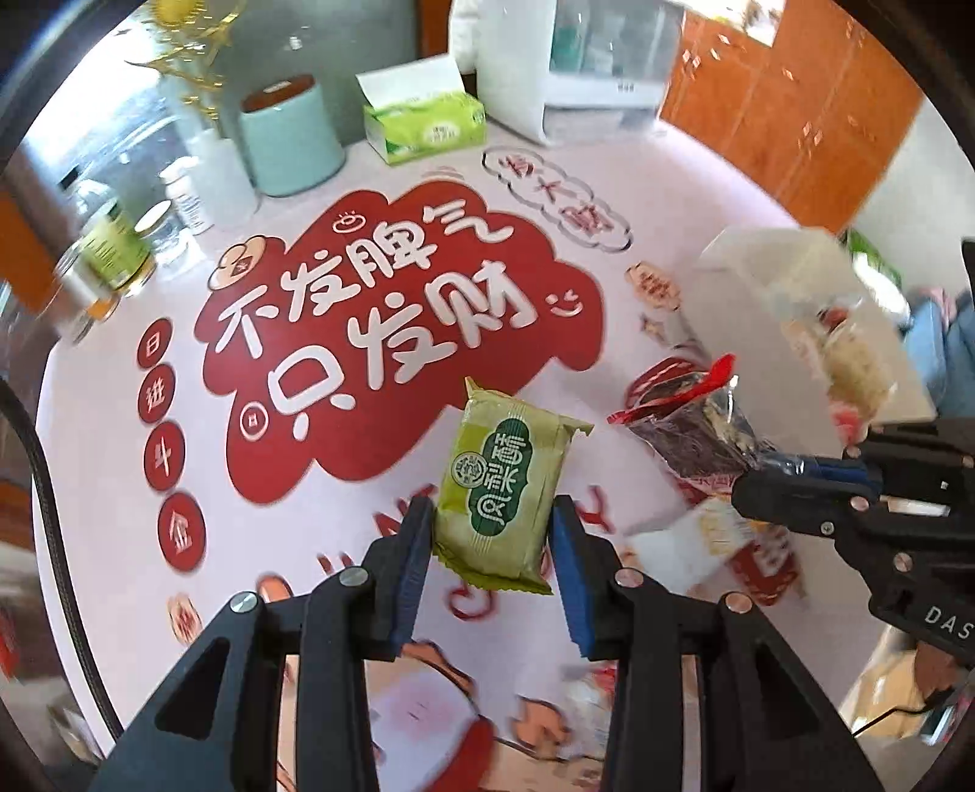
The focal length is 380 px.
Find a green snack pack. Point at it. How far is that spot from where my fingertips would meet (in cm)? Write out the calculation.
Where the fingertips would meet: pixel (484, 511), depth ≈ 13.1 cm
Green snack pack: pixel (499, 485), depth ≈ 11.7 cm
Ahead = object depth − fingertip depth = 11.7 − 13.1 = -1.4 cm
Right of the fingertips ≈ 0.5 cm
Down from the fingertips ≈ -1.2 cm
Straight-line distance = √(ahead² + right² + down²) = √((-1.4)² + 0.5² + (-1.2)²) = 1.9 cm
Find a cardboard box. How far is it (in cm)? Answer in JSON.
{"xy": [421, 111], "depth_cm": 31.3}
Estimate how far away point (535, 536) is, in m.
0.111
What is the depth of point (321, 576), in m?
0.195
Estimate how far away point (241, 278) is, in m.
0.287
